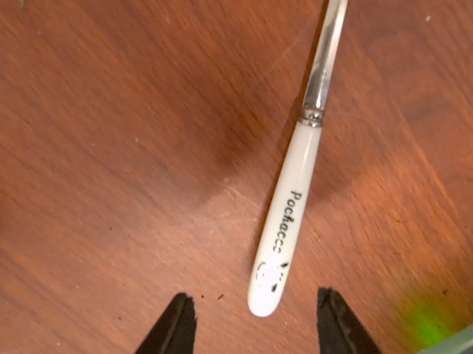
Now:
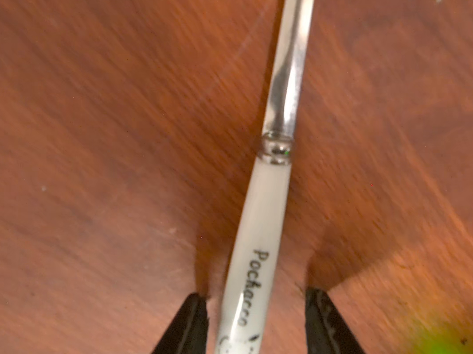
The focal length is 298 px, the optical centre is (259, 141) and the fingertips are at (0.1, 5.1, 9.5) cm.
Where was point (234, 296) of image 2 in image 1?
[273, 227]
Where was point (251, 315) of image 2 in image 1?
[284, 244]
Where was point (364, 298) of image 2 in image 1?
[367, 247]
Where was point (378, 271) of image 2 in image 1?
[379, 224]
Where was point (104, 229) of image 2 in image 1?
[175, 176]
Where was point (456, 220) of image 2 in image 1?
[439, 183]
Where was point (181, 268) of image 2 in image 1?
[228, 212]
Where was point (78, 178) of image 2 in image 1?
[163, 134]
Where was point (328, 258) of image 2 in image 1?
[341, 209]
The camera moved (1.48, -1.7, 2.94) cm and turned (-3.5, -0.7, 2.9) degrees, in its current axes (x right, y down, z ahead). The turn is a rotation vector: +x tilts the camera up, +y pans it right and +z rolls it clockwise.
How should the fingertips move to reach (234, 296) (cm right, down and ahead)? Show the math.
Match in image 1: (273, 227)
Lens distortion: small
Corrected for the turn = (273, 227) rotated by (3.5, 0.7, -2.9) degrees = (280, 207)
Disparity in y = 207 - 296 = -89 px
Pixels from centre = 207 - 141 = 66 px
Depth = (focal length * move down - pixels from centre * move ahead) / disparity = (298 * (-1.7) - 66 * 2.94) / (-89) = (-506.6 - 194.04) / (-89) = -700.64 / (-89) = 7.9 cm
Right of the camera ~ -0.7 cm
Down from the camera ~ 3.8 cm
From the fingertips = (right, down, depth) - fingertips = (-0.7, 3.8, 7.9) - (0.1, 5.1, 9.5) = (-0.8, -1.3, -1.6) cm
Would the fingertips close on that exact spot? no
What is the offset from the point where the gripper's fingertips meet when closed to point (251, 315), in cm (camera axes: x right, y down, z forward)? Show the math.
Match in image 1: (284, 244)
Lens distortion: small
Corrected for the turn = (284, 244) rotated by (3.5, 0.7, -2.9) degrees = (292, 223)
Disparity in y = 223 - 315 = -92 px
Pixels from centre = 223 - 141 = 82 px
Depth = (focal length * move down - pixels from centre * move ahead) / disparity = (298 * (-1.7) - 82 * 2.94) / (-92) = (-506.6 - 241.08) / (-92) = -747.68 / (-92) = 8.1 cm
Right of the camera ~ -0.2 cm
Down from the camera ~ 4.4 cm
From the fingertips = (right, down, depth) - fingertips = (-0.2, 4.4, 8.1) - (0.1, 5.1, 9.5) = (-0.3, -0.7, -1.4) cm
Would the fingertips close on that exact spot? maybe
